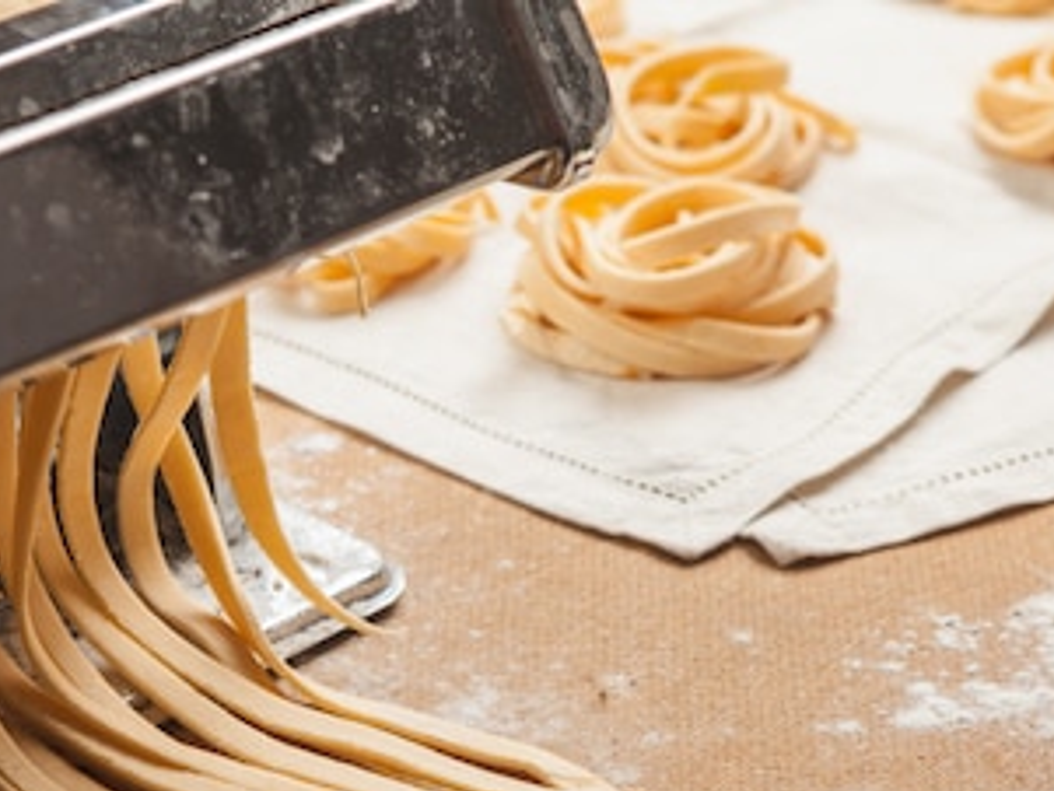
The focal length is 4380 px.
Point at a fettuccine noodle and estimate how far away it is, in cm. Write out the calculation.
Position in the image: (670, 278)
Opposite edges: (519, 278), (835, 278)
Apparent span = 835 - 519 = 316 px
Real span ≈ 7.1 cm
Distance from the camera = focal length × real span / apparent span = 4380 × 7.1 / 316 = 98.4 cm
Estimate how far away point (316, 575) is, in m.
0.894
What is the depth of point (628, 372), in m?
0.992
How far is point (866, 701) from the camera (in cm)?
85.1
